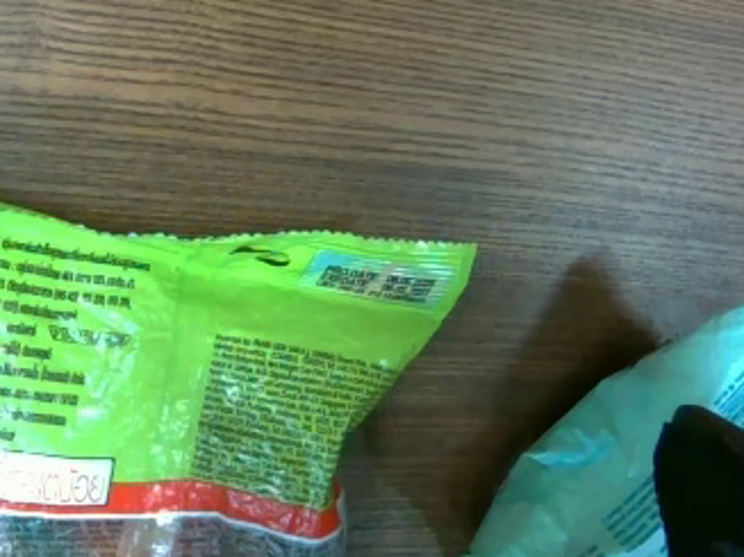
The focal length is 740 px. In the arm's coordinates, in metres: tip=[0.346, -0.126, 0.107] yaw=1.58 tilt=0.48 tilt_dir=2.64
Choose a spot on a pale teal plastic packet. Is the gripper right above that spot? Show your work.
Pale teal plastic packet: pixel (572, 537)
Going straight down, the gripper lands at: (198, 309)
Offset right in the picture ≈ 0.108 m
Offset up in the picture ≈ -0.071 m
Picture right, in the arm's axes = (cos(yaw), sin(yaw)) = (cos(1.58), sin(1.58)) = (-0.009, 1.000)
Picture up, in the arm's axes = (-sin(yaw), cos(yaw)) = (-1.000, -0.009)
Move = offset right × picture right + offset up × picture up = 0.108 × (-0.009, 1.000) + (-0.071) × (-1.000, -0.009) = (0.070, 0.109) m
Target = tip + move = (0.346, -0.126) + (0.070, 0.109) = (0.416, -0.017) m
Distance to move = √(0.070² + 0.109²) = 0.130 m
Lined up (within 0.02 m)? 0.130 ≥ 0.02, so no
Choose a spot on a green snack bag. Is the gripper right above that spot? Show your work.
Green snack bag: pixel (146, 371)
Going straight down, the gripper lands at: (198, 309)
Offset right in the picture ≈ -0.013 m
Offset up in the picture ≈ -0.014 m
Picture right, in the arm's axes = (cos(yaw), sin(yaw)) = (cos(1.58), sin(1.58)) = (-0.009, 1.000)
Picture up, in the arm's axes = (-sin(yaw), cos(yaw)) = (-1.000, -0.009)
Move = offset right × picture right + offset up × picture up = -0.013 × (-0.009, 1.000) + (-0.014) × (-1.000, -0.009) = (0.014, -0.013) m
Target = tip + move = (0.346, -0.126) + (0.014, -0.013) = (0.360, -0.139) m
Distance to move = √(0.014² + (-0.013)²) = 0.019 m
Lined up (within 0.02 m)? 0.019 < 0.02, so yes
